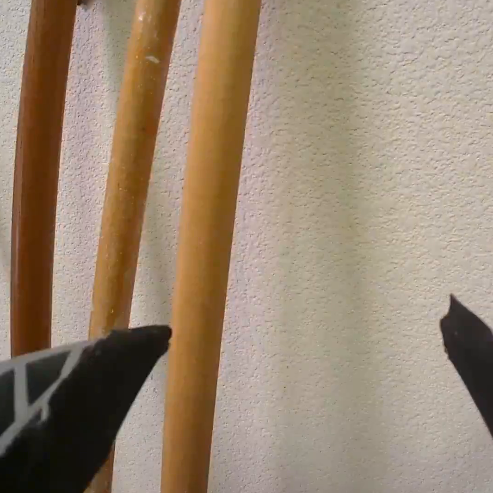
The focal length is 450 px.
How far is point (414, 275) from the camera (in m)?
0.316
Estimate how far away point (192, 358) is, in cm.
25.5
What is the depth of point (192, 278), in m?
0.249
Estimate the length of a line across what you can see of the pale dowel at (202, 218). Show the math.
Physical size: about 2.9 cm
Opposite edges: (181, 216), (233, 222)
Size in the image = sqrt((233 - 181)^2 + (222 - 216)^2) = 52 px
